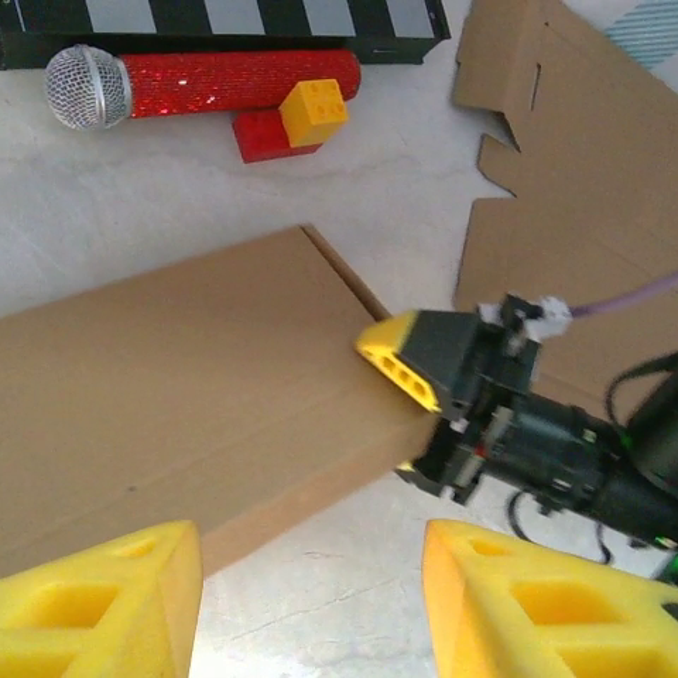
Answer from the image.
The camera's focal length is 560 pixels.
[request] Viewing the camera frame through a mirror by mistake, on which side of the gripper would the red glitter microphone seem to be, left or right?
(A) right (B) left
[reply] (A)
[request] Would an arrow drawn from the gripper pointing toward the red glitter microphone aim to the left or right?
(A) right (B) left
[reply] (B)
